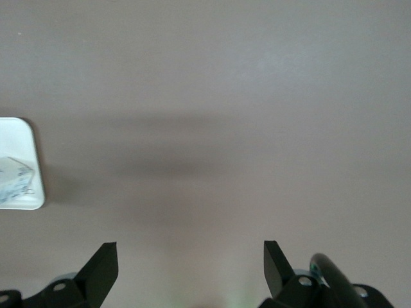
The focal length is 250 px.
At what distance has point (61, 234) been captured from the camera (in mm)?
606

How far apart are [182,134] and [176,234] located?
0.779ft

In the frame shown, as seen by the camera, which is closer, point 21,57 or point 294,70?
point 294,70

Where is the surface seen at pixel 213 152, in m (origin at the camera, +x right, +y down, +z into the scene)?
(0.013, -0.007, 0.516)

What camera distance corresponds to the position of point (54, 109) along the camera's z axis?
20.68 inches

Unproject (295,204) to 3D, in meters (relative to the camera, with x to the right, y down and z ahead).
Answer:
(0.189, 0.107, 0.529)

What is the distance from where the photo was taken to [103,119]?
0.521 metres

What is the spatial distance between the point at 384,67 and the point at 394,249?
0.385 m

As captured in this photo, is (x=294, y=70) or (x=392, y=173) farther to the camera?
(x=392, y=173)

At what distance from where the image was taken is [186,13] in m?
0.454

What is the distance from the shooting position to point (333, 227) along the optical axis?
0.535m

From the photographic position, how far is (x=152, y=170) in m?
0.540

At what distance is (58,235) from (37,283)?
172 millimetres

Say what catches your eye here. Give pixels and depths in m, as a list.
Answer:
- tray (21, 158): 0.554 m

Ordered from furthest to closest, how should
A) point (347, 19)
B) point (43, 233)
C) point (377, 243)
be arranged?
point (43, 233) → point (377, 243) → point (347, 19)

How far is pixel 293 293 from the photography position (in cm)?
9.7

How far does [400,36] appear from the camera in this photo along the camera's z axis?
431 millimetres

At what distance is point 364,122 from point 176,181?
392 mm
